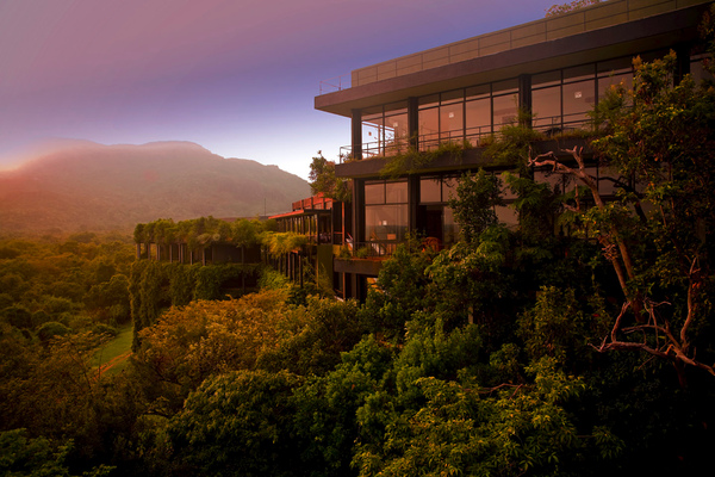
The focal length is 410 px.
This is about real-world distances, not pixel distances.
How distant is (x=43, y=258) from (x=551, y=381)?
268ft

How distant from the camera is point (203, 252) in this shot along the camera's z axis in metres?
39.8

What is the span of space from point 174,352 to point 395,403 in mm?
13597

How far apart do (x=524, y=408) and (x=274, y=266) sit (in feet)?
100

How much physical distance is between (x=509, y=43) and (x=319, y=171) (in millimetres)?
30715

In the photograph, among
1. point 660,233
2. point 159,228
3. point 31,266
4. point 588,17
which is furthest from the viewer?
point 31,266

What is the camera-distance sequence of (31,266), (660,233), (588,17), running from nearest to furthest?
(660,233), (588,17), (31,266)

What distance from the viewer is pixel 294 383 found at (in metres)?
13.5

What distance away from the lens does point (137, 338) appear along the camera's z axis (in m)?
42.3

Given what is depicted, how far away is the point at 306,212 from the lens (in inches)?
1229

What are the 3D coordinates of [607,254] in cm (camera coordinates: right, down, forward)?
(788, 51, 1282)

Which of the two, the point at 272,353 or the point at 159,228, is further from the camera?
the point at 159,228

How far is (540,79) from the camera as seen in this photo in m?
20.7

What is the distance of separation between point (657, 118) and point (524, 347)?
24.7ft

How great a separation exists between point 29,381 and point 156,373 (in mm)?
5429

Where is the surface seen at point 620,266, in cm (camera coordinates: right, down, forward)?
(846, 90, 1307)

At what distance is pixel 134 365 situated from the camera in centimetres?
2109

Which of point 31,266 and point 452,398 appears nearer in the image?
point 452,398

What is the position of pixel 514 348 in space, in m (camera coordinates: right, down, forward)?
(5.07, 3.57, 13.14)

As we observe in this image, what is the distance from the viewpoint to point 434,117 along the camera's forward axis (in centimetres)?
2408

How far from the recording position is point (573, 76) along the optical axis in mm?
19984

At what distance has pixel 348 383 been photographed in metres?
12.8

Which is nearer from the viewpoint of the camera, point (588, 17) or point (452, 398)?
point (452, 398)
